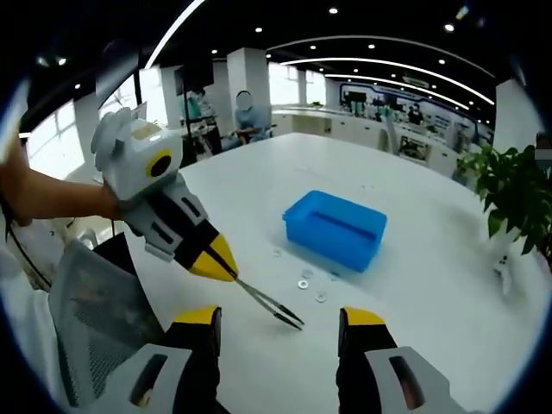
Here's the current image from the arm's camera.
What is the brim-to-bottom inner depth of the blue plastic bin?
Approx. 5 centimeters
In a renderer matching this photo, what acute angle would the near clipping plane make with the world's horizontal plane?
Approx. 56 degrees
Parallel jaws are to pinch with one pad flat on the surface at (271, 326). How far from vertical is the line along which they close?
Approx. 0 degrees
